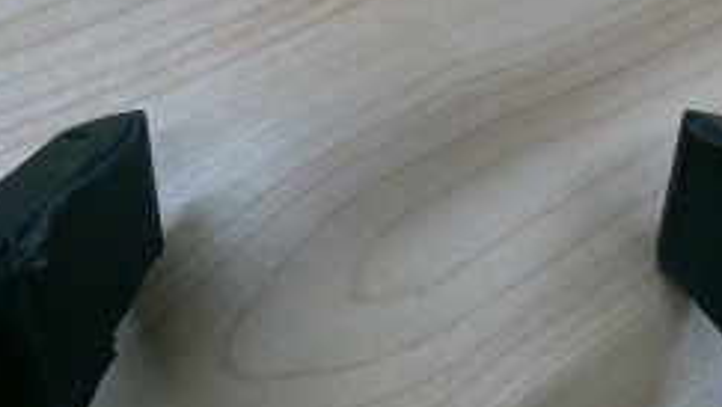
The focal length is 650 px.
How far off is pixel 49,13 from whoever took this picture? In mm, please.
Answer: It's roughly 118 mm from the lens.
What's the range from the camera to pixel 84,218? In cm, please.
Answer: Depth: 7.4 cm.
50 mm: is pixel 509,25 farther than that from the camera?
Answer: Yes
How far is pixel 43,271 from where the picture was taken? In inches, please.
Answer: Its depth is about 2.6 in.
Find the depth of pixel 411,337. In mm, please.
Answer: I'd estimate 98 mm.
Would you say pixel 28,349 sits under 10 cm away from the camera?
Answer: Yes
